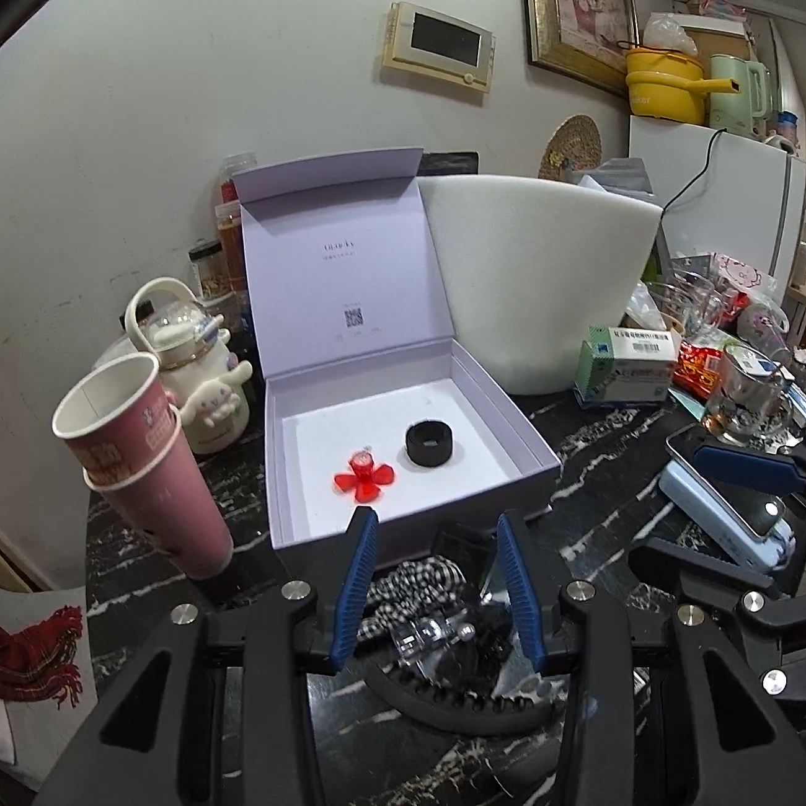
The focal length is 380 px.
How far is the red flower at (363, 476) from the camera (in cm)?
33.6
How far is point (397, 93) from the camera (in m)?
0.48
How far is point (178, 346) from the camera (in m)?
0.29
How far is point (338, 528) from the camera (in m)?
0.30
